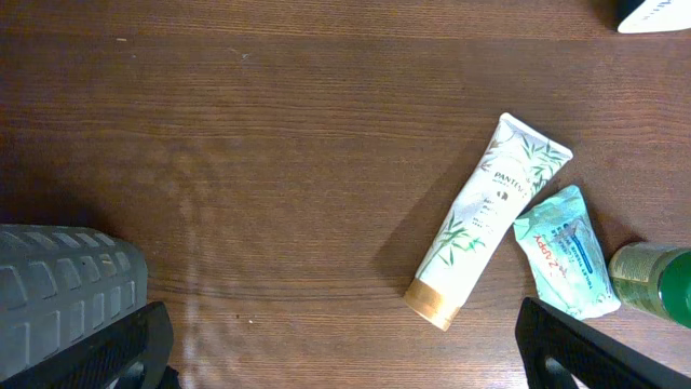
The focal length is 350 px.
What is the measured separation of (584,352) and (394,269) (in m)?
0.288

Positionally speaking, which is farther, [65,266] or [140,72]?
[140,72]

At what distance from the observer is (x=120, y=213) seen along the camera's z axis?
0.352m

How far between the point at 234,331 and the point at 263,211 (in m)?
0.123

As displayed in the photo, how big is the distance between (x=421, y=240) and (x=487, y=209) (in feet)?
0.233

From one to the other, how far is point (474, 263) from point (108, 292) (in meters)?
0.302

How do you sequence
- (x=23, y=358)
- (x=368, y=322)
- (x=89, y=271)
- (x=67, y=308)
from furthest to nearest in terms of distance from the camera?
(x=368, y=322) → (x=89, y=271) → (x=67, y=308) → (x=23, y=358)

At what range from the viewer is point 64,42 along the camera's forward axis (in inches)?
14.02

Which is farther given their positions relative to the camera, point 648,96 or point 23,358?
point 648,96

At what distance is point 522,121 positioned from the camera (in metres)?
0.358

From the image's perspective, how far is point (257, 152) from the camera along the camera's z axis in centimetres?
35.5

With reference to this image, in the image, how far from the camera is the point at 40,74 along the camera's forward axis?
35.5 centimetres

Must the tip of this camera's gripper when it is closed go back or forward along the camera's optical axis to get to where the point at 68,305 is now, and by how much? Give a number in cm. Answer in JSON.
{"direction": "forward", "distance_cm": 12.4}

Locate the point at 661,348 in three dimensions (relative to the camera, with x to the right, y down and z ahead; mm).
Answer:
(319, 155, 352)

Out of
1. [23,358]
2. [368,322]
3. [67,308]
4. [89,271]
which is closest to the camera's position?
[23,358]

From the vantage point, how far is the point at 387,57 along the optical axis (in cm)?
35.9

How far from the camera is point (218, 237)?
1.155 feet

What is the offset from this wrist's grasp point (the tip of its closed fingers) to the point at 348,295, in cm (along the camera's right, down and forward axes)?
(0.2, 6.6, 25.6)

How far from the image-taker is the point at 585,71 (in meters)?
0.361

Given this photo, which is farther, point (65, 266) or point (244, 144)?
point (244, 144)

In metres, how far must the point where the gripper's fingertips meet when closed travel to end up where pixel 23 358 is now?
0.197

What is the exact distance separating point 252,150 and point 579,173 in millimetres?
336

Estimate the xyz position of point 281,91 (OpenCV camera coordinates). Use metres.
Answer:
(-0.067, -0.106, 0.357)

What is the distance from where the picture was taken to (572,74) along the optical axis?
36.0 centimetres

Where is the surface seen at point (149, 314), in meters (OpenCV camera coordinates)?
(-0.050, 0.030, 0.087)

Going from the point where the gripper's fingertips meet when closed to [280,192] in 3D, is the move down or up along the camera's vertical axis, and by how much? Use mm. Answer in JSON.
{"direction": "up", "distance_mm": 36}

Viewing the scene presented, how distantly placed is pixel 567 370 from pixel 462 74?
0.337 meters
